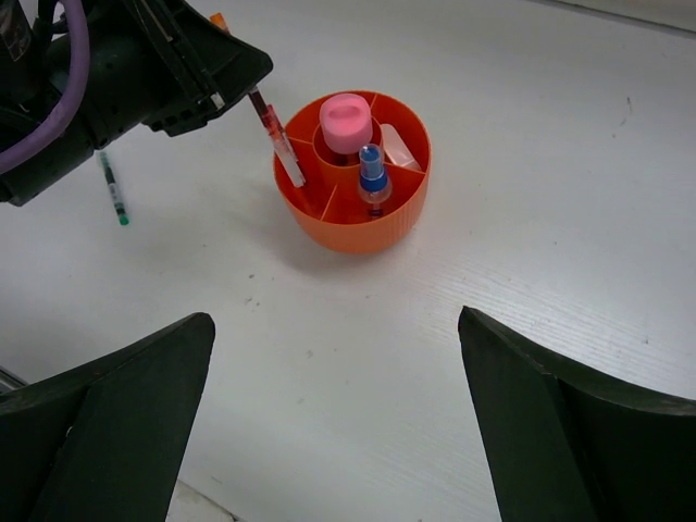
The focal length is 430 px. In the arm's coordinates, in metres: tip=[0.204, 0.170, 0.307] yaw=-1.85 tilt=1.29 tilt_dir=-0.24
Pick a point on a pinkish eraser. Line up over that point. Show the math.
Pinkish eraser: pixel (344, 113)
Spot straight below the gripper: (380, 402)
Error right in the image ≈ -0.012 m
Error up in the image ≈ 0.202 m
Image right, in the arm's axes = (cos(yaw), sin(yaw)) = (cos(-1.85), sin(-1.85)) = (-0.276, -0.961)
Image up, in the arm's axes = (-sin(yaw), cos(yaw)) = (0.961, -0.276)
Move = error right · image right + error up · image up = -0.012 · (-0.276, -0.961) + 0.202 · (0.961, -0.276) = (0.197, -0.044) m
Goal = tip + move = (0.204, 0.170) + (0.197, -0.044) = (0.401, 0.126) m
Length of the move = √(0.197² + (-0.044)²) = 0.202 m
Lined up before moving (within 0.02 m)? 0.202 ≥ 0.02, so no
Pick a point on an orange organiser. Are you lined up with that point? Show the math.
Orange organiser: pixel (344, 209)
Spot straight below the gripper: (380, 402)
Error right in the image ≈ -0.024 m
Error up in the image ≈ 0.167 m
Image right, in the arm's axes = (cos(yaw), sin(yaw)) = (cos(-1.85), sin(-1.85)) = (-0.276, -0.961)
Image up, in the arm's axes = (-sin(yaw), cos(yaw)) = (0.961, -0.276)
Move = error right · image right + error up · image up = -0.024 · (-0.276, -0.961) + 0.167 · (0.961, -0.276) = (0.167, -0.023) m
Goal = tip + move = (0.204, 0.170) + (0.167, -0.023) = (0.371, 0.147) m
Length of the move = √(0.167² + (-0.023)²) = 0.169 m
Lined up (within 0.02 m)? 0.169 ≥ 0.02, so no
